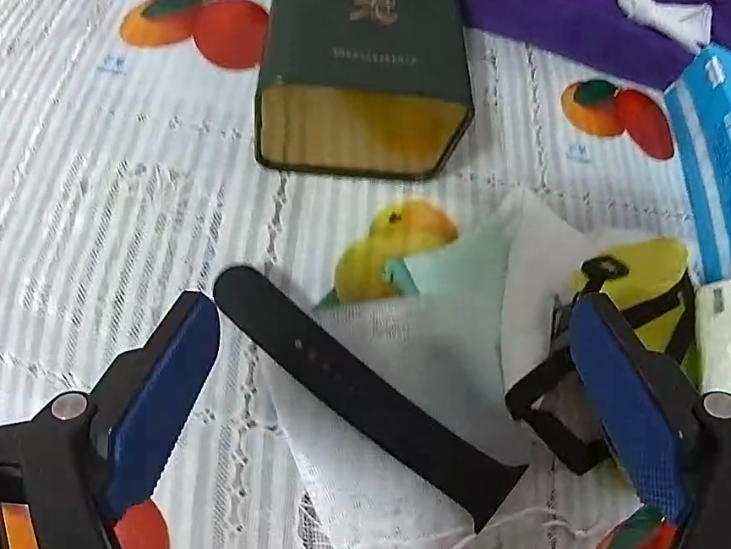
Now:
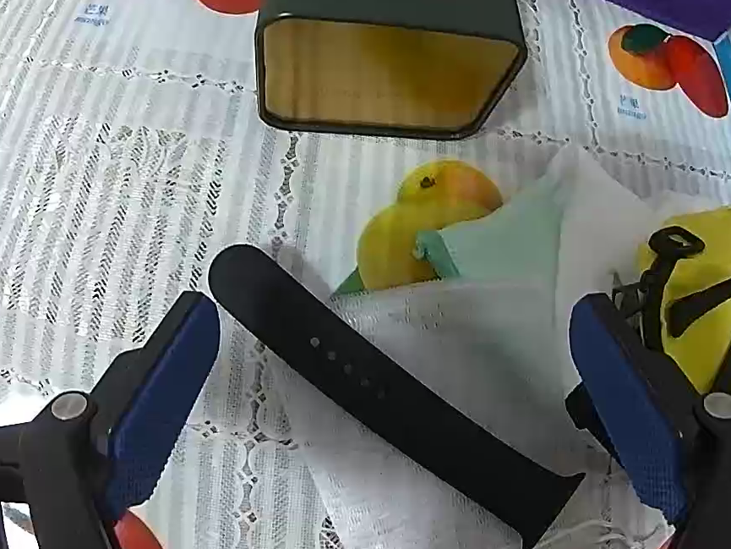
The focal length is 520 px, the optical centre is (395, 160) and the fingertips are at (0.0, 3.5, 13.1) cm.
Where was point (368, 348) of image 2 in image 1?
[342, 351]
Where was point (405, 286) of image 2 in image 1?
[374, 301]
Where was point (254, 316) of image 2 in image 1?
[249, 323]
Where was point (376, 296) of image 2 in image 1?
[350, 309]
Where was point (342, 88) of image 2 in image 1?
[325, 139]
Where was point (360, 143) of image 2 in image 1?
[339, 184]
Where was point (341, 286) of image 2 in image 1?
[321, 301]
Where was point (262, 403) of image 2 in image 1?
[253, 394]
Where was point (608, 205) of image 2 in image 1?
[551, 238]
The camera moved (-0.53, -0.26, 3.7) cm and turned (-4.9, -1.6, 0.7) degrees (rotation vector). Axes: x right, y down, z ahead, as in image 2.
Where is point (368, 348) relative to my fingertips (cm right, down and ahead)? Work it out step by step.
Same point in image 1: (342, 351)
Lens distortion: small
Corrected for the turn = (342, 351) rotated by (4.9, 1.6, -0.7) degrees = (360, 302)
Shift in y = 302 − 348 = -46 px
Pixels from centre = 302 − 160 = 142 px
Depth = (focal length × move down − pixels from centre × move ahead) / shift = (520 × (-0.26) − 142 × 3.7) / (-46) = (-135.2 − 525.4) / (-46) = -660.6 / (-46) = 14.4 cm
Right of the camera ≈ -0.8 cm
Down from the camera ≈ 5.4 cm
From the fingertips = (right, down, depth) − fingertips = (-0.8, 5.4, 14.4) − (0.0, 3.5, 13.1) = (-0.8, 1.9, 1.3) cm
Between the fingers? no
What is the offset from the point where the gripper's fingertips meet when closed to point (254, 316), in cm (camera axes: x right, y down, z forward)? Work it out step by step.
Same point in image 1: (249, 323)
Lens distortion: small
Corrected for the turn = (249, 323) rotated by (4.9, 1.6, -0.7) degrees = (269, 276)
Shift in y = 276 − 316 = -40 px
Pixels from centre = 276 − 160 = 116 px
Depth = (focal length × move down − pixels from centre × move ahead) / shift = (520 × (-0.26) − 116 × 3.7) / (-40) = (-135.2 − 429.2) / (-40) = -564.4 / (-40) = 14.1 cm
Right of the camera ≈ -4.0 cm
Down from the camera ≈ 4.5 cm
From the fingertips = (right, down, depth) − fingertips = (-4.0, 4.5, 14.1) − (0.0, 3.5, 13.1) = (-4.0, 1.0, 1.0) cm
Between the fingers? maybe
